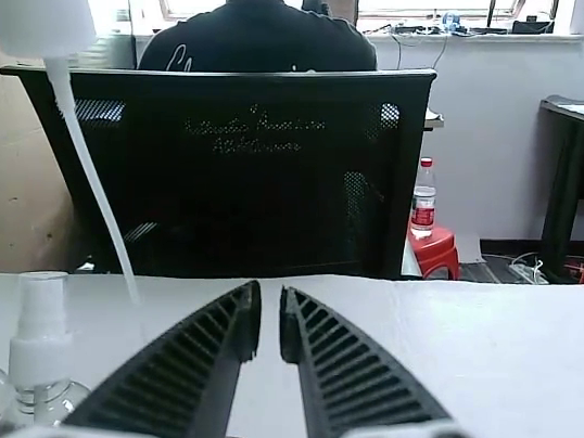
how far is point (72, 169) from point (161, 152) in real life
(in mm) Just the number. 126
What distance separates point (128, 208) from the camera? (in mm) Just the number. 638
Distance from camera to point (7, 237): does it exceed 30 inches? yep
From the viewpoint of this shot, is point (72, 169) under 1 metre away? yep
